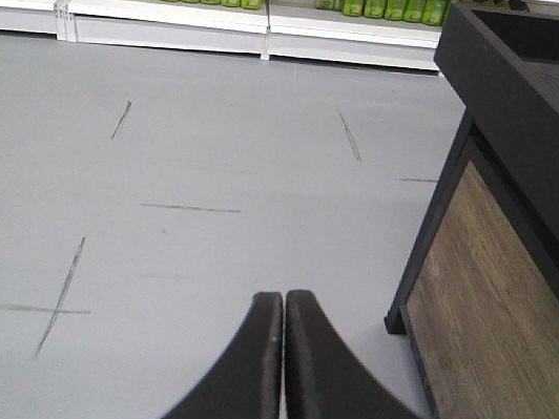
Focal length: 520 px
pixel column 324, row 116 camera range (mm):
2153
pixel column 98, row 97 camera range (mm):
2064
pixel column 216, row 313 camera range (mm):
1271
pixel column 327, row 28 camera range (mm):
2510
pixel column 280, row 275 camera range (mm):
1396
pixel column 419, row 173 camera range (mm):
1885
